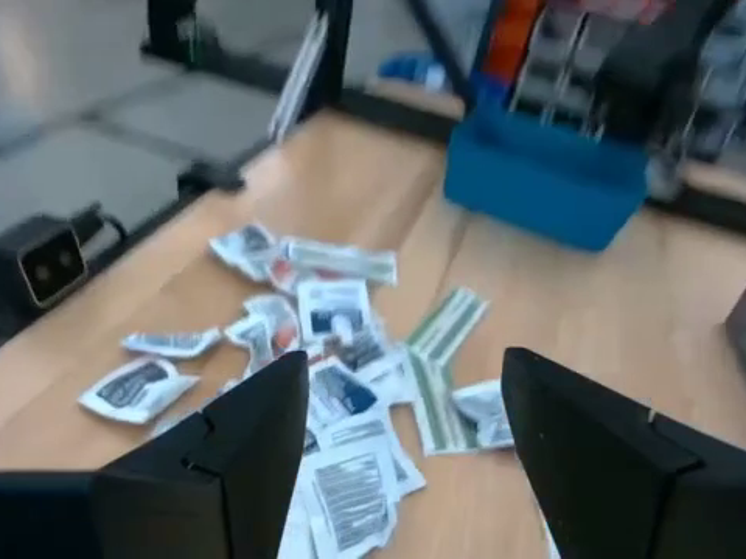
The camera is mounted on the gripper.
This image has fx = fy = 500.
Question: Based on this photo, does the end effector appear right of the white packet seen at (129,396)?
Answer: yes

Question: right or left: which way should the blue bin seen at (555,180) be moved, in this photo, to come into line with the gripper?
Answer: left

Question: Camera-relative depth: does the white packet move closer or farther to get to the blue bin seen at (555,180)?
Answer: farther

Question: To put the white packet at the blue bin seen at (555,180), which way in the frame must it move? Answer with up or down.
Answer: up

